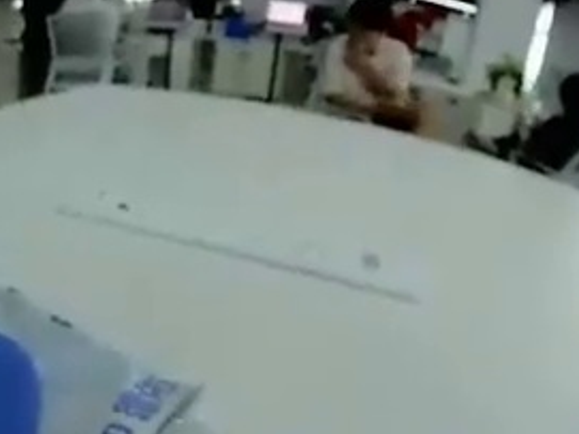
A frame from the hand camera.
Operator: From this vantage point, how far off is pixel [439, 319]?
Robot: 261 millimetres
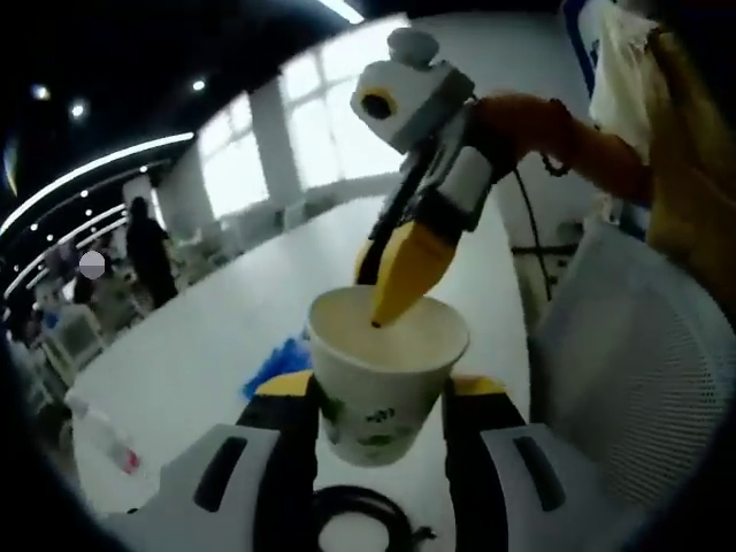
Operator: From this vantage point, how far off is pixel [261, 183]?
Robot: 3056 millimetres
